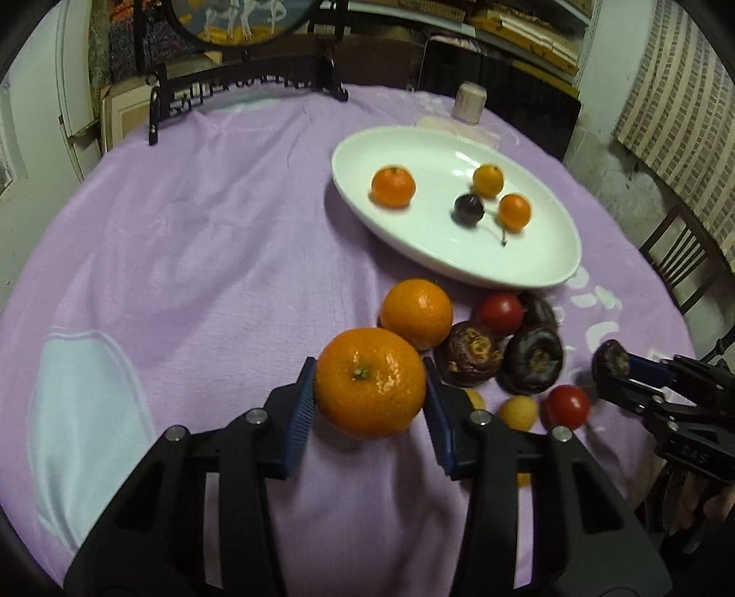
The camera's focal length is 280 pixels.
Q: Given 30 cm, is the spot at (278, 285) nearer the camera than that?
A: Yes
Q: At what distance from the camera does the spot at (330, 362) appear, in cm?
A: Roughly 10.1 cm
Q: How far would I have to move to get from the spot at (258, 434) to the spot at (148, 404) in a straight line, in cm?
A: Roughly 9.6 cm
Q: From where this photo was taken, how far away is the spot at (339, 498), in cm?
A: Roughly 10.4 cm
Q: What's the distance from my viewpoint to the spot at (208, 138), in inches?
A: Roughly 11.5 in
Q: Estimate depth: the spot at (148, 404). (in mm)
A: Roughly 108 mm
